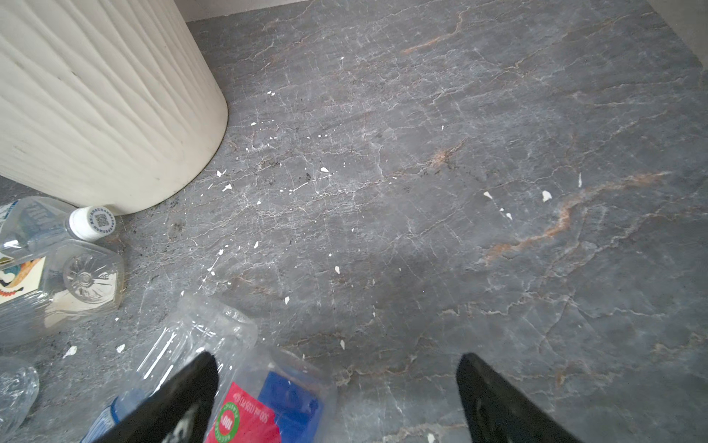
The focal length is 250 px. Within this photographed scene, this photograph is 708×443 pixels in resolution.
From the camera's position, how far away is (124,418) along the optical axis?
0.061 metres

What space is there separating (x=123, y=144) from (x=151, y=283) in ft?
0.408

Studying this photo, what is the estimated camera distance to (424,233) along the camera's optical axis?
22.2 centimetres

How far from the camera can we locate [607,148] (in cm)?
22.9

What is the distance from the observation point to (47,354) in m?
0.231

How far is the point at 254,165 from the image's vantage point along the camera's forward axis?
0.287 meters

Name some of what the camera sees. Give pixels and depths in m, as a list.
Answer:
- floor [459,192]: 0.233 m

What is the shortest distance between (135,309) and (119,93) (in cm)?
17.9

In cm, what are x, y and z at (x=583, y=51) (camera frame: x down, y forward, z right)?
(-17.9, 28.1, 27.8)

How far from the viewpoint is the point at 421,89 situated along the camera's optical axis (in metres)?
0.296

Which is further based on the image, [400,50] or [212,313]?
[400,50]

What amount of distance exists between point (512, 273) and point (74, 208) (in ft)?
1.369

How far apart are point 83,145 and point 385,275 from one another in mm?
269

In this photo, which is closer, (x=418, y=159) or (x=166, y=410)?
(x=166, y=410)

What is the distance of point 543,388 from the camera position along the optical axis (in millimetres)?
165

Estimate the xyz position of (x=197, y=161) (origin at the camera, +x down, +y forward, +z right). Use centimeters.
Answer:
(-6.4, 28.4, -16.1)

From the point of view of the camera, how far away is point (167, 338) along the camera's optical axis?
8.62 inches

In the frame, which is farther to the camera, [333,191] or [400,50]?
[400,50]
